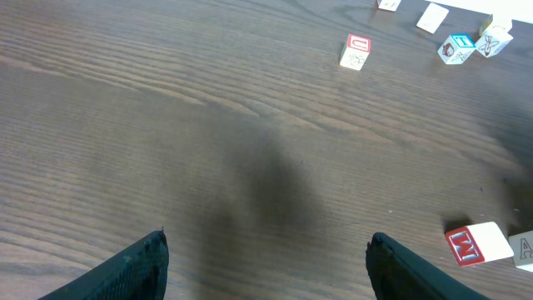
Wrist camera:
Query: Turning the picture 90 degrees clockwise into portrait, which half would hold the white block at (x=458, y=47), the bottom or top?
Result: bottom
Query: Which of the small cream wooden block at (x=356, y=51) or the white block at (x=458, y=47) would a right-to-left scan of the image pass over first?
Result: the white block
